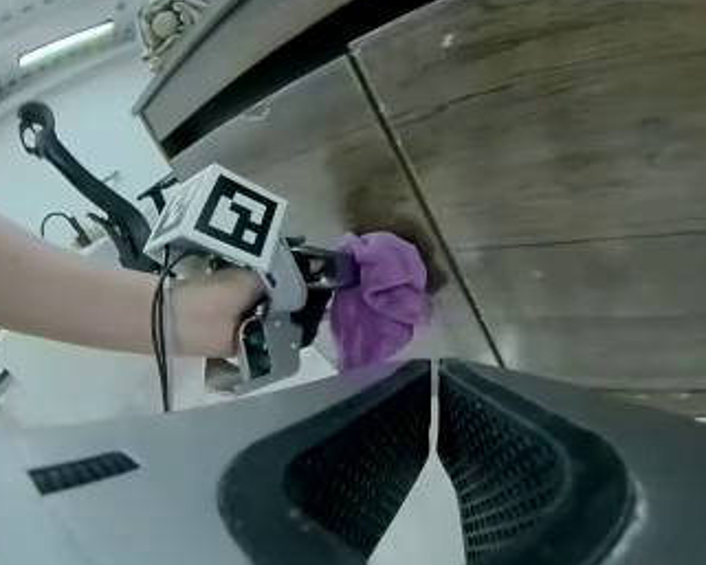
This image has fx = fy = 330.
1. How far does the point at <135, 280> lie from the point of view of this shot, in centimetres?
It's roughly 23.5 centimetres from the lens.
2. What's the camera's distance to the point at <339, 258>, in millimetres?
The depth is 319 millimetres.
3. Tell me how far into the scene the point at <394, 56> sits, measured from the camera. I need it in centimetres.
Its depth is about 19.1 centimetres.
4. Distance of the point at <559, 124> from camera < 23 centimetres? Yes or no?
yes
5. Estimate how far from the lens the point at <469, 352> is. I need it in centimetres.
It's about 42.2 centimetres away.
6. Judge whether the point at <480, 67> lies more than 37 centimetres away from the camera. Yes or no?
no
